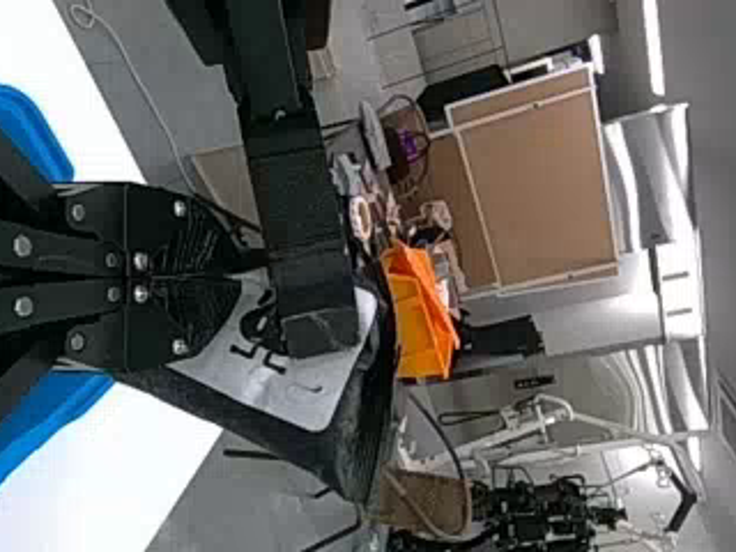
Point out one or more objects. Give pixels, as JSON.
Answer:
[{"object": "black pouch", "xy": [350, 454]}]

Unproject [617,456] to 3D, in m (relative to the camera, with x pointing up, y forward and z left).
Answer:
(-1.618, 4.332, -2.234)

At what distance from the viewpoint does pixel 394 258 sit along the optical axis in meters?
1.316

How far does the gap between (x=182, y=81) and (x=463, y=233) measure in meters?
2.016

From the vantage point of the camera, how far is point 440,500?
1934mm

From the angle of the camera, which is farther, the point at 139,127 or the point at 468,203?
the point at 468,203

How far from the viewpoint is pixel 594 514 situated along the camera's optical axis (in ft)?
8.505

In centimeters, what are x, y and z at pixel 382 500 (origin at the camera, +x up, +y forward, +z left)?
(-81.1, 180.3, -5.6)

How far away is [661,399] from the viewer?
431.1cm

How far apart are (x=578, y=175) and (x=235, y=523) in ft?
9.009

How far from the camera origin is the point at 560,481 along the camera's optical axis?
266.0 centimetres

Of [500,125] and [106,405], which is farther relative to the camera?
[500,125]

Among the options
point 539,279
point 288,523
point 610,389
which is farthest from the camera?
point 610,389

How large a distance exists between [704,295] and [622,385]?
3.429ft

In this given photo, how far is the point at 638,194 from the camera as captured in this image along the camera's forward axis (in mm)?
3435

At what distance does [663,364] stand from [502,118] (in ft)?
8.908

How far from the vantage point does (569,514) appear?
2.596 meters

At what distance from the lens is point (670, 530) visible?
8.490ft
